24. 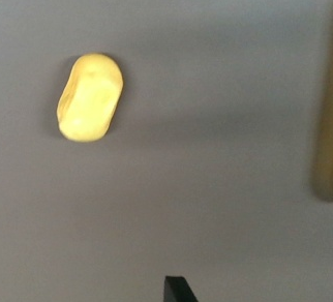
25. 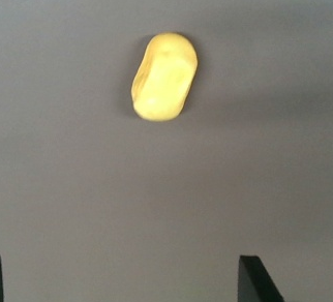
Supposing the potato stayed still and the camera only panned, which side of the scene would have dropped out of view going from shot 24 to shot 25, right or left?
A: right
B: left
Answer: A: right
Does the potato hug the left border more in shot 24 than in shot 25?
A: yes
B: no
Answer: A: yes
